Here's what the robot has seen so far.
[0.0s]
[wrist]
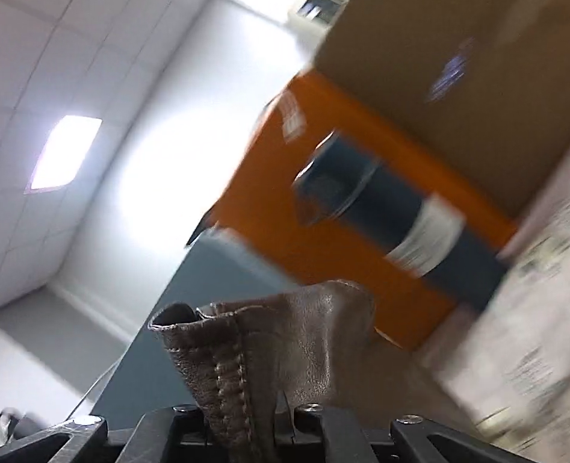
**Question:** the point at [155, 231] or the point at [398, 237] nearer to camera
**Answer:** The point at [398, 237].

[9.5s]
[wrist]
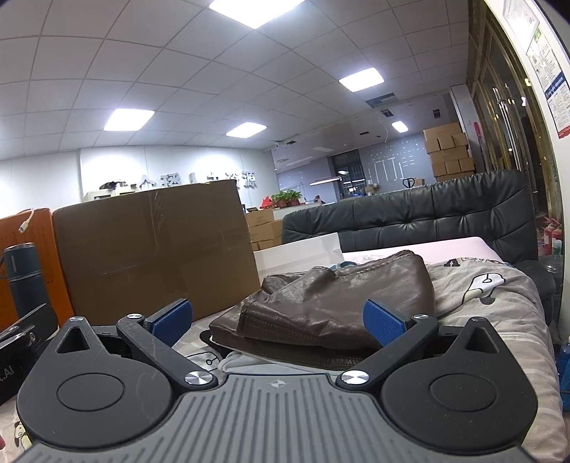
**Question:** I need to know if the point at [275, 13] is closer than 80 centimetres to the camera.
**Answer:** No.

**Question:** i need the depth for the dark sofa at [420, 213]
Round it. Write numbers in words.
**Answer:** One hundred forty-eight centimetres.

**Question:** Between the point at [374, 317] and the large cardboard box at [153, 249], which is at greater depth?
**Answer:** The large cardboard box at [153, 249].

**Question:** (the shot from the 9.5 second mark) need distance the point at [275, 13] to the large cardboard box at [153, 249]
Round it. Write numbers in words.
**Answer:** Two hundred seventeen centimetres.

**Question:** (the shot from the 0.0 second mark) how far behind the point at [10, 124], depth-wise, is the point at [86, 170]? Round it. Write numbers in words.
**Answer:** One hundred thirty-two centimetres.

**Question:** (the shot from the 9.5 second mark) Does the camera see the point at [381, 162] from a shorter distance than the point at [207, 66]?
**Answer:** No.

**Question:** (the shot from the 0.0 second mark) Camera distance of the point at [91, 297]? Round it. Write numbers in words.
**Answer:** Four hundred twenty-five centimetres.

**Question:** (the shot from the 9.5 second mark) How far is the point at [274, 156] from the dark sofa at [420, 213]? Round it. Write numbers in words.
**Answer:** Four hundred forty-seven centimetres.

